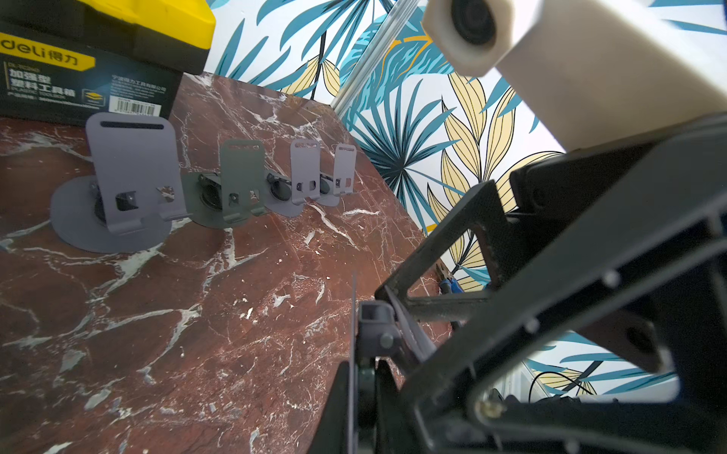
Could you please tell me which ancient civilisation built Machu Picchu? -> The Inca
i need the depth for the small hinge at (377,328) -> Looks like 81 mm.
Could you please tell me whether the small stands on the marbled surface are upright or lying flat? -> Upright
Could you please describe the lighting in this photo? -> Bright, daylight-like indoor lighting
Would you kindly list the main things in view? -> Small foldable stands, a black and yellow box, a marbled surface, leaf-patterned wall, a black gripper
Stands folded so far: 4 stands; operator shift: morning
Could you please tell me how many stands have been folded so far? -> 4 stands
